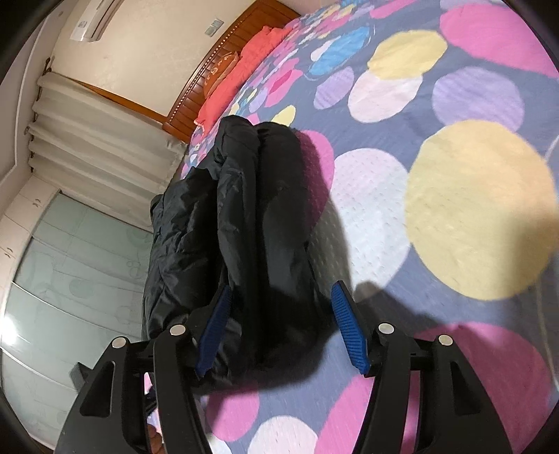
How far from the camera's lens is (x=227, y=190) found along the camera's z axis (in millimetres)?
148

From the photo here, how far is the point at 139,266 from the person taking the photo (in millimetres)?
1998

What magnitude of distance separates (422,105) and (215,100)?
1361 mm

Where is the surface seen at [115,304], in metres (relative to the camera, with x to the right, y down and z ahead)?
(-1.654, 0.691, 1.572)

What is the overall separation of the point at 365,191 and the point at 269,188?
0.228ft

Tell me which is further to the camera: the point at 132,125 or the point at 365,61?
the point at 132,125

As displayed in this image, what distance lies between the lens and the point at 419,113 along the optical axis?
0.116 m

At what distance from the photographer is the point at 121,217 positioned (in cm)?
205.7

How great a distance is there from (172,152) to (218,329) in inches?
80.18

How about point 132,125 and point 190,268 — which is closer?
point 190,268

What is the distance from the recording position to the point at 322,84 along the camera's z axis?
246 mm

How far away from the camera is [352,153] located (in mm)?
164

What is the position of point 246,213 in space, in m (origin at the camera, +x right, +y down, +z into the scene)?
(-0.024, -0.014, 0.140)

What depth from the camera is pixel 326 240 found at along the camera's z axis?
15.9 cm

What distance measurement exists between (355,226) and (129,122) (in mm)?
2064

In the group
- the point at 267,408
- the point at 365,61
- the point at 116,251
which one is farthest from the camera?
the point at 116,251

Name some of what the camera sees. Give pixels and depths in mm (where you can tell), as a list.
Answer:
- jacket (266, 227): 137 mm
- glass-fronted wardrobe (70, 279)

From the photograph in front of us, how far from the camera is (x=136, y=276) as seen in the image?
75.23 inches
